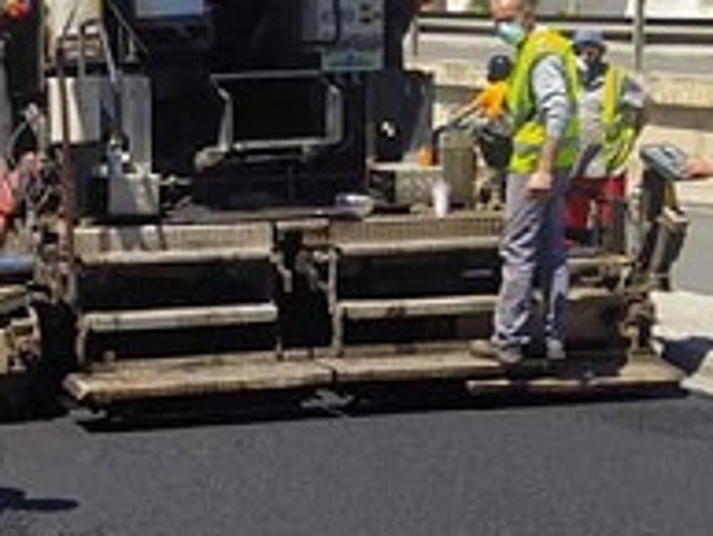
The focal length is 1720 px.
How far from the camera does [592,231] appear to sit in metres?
8.32

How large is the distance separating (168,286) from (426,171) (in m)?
1.44

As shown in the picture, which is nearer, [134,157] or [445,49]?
[134,157]

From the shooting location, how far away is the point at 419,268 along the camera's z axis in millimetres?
7502

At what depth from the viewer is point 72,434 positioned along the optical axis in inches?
268

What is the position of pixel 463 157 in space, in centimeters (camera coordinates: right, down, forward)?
(51, -54, 839)

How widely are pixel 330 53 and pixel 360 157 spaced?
1.77 ft

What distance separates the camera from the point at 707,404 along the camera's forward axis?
7564 millimetres

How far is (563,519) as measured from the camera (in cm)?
589

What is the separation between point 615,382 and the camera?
24.4 ft

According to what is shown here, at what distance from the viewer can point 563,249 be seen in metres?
7.26

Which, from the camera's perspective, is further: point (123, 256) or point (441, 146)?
point (441, 146)

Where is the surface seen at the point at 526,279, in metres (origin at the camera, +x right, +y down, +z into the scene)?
(0.68, 0.04, 7.08)

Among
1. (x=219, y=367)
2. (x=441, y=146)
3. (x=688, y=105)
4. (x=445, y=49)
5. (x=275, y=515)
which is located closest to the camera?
(x=275, y=515)

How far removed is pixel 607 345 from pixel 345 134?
59.4 inches

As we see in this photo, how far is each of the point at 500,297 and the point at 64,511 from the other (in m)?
2.19

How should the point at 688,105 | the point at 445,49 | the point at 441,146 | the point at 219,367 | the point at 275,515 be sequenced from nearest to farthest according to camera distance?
the point at 275,515 < the point at 219,367 < the point at 441,146 < the point at 688,105 < the point at 445,49

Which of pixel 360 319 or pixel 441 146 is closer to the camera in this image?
pixel 360 319

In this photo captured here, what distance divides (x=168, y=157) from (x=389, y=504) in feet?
8.19

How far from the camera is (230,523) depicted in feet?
18.8

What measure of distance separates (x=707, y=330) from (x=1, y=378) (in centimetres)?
372

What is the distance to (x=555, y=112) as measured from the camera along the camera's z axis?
7102mm

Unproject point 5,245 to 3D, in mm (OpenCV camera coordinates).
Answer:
(-1647, -100, 7952)
